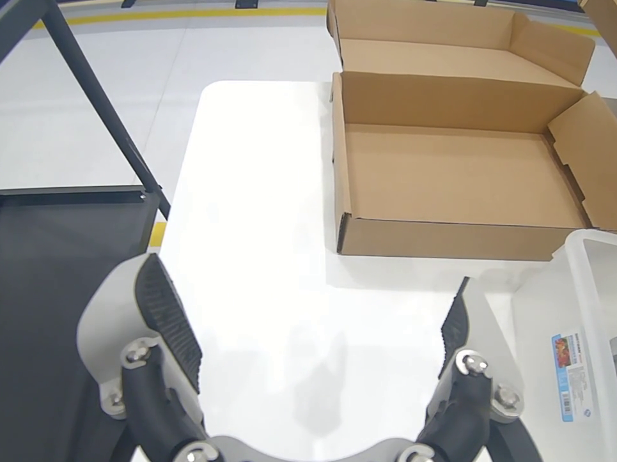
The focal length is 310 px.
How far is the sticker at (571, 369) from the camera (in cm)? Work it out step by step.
Physical size ≈ 5.9 cm
Edges: (567, 333), (578, 421)
Apparent size = √((578 − 567)² + (421 − 333)²) = 89 px
Distance from the camera = focal length × physical size ÷ apparent size = 310 × 5.9 ÷ 89 = 20.6 cm
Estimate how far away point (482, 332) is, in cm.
9.3
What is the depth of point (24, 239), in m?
0.538
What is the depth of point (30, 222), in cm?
55.5
